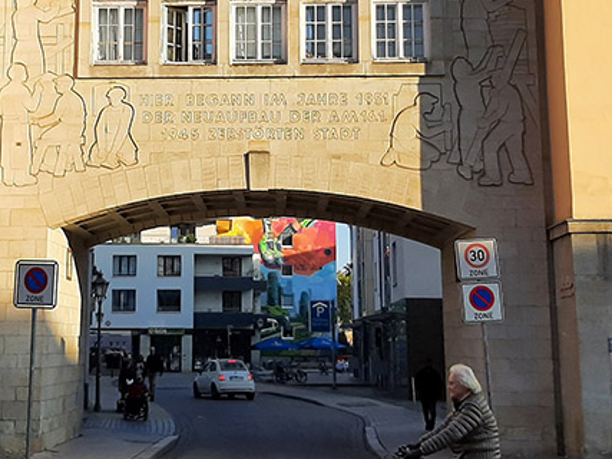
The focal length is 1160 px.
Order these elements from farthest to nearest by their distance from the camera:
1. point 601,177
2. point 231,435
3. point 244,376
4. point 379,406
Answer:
1. point 244,376
2. point 379,406
3. point 231,435
4. point 601,177

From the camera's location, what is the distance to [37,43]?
20.7 meters

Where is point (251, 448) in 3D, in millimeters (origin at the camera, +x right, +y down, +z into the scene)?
(-1162, 4546, 24687)

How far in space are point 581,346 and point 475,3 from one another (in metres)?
6.29

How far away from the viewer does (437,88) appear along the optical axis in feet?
68.1

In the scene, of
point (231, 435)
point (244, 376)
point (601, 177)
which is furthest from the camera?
point (244, 376)

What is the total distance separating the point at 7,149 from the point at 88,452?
5716 millimetres

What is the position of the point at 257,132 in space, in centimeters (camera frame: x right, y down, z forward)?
(-87, -172, 2068)

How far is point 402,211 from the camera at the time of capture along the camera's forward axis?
69.4 ft

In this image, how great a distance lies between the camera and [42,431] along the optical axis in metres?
20.5

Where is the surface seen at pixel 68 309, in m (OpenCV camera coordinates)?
(-4.71, 1.58, 22.85)

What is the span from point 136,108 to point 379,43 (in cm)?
454

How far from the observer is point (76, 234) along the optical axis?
22653 mm

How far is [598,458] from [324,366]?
53280 millimetres

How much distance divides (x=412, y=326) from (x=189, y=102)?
858 inches

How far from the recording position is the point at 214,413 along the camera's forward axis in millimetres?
37610

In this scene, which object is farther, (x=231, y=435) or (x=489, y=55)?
(x=231, y=435)

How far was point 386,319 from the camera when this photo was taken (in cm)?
4974

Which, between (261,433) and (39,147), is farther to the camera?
(261,433)

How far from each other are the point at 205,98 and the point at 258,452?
7407 millimetres

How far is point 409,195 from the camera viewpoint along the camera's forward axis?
67.7ft

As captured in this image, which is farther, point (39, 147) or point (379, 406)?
point (379, 406)

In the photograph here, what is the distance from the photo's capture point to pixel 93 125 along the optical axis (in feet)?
67.5
